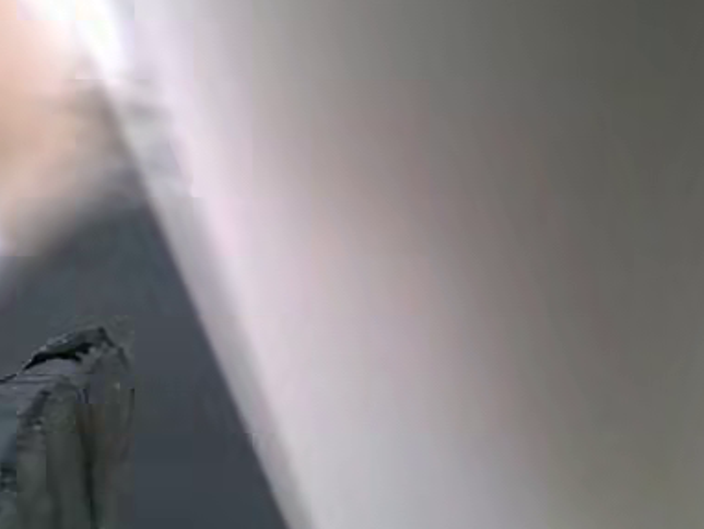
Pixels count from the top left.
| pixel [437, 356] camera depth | 40mm |
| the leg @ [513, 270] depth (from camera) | 36mm |
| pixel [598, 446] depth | 40mm |
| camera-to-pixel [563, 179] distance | 33mm |
